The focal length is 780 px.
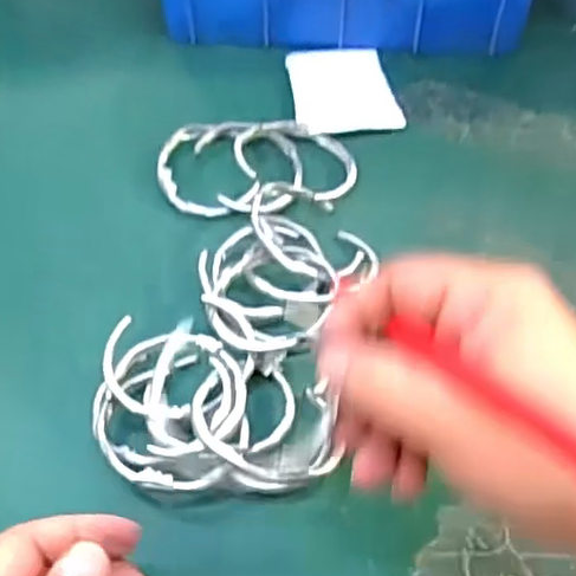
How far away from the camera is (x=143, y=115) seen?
1.532ft

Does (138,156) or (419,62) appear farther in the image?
(419,62)

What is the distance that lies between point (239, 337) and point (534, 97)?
0.826 feet

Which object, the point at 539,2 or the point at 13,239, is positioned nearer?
the point at 13,239

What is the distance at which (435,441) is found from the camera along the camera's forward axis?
0.23 metres

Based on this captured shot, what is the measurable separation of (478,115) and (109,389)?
0.894 feet

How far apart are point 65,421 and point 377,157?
0.22 m

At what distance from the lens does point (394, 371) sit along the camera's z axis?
235 mm

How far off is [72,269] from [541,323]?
0.25 metres

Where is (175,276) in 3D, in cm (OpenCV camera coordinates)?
(-5.8, -0.6, 40.3)

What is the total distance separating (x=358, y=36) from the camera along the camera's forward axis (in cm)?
49.9

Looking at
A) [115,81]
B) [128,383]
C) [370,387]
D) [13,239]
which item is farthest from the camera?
[115,81]

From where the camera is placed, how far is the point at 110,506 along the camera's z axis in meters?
0.33

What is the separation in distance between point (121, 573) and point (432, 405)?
0.13 meters

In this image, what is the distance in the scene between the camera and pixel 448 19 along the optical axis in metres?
0.48

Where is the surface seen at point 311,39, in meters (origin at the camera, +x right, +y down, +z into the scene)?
(0.014, -0.154, 0.500)

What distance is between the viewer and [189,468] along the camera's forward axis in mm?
320

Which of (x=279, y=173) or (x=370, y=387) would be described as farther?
(x=279, y=173)

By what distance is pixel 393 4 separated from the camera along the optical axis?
0.48 meters

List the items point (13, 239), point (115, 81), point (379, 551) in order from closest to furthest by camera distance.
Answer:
point (379, 551) → point (13, 239) → point (115, 81)

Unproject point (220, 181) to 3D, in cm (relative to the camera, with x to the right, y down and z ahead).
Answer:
(-3.7, -5.8, 43.4)

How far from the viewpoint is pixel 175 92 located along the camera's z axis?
1.574 ft

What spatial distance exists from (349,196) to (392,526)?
0.608 feet
